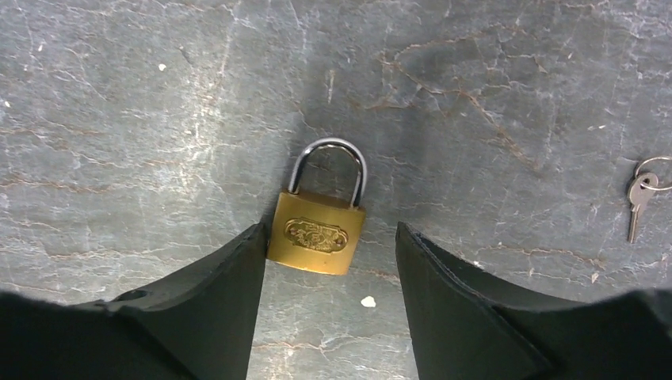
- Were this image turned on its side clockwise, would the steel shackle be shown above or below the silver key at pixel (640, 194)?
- above
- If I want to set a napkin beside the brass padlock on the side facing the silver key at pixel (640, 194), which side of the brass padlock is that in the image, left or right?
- right
